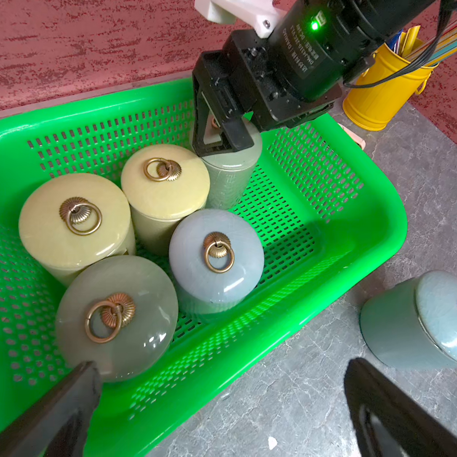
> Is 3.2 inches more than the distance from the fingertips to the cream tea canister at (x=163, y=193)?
No
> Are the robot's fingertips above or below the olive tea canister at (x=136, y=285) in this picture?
Below
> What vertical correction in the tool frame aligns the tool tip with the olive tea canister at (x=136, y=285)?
1.2 inches down
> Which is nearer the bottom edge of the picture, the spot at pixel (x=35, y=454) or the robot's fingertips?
The spot at pixel (x=35, y=454)
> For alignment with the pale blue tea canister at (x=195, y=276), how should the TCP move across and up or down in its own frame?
0.8 inches left, 1.4 inches down
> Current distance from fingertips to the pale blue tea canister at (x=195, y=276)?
4.3 inches
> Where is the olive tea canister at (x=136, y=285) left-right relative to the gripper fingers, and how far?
2.4 inches left
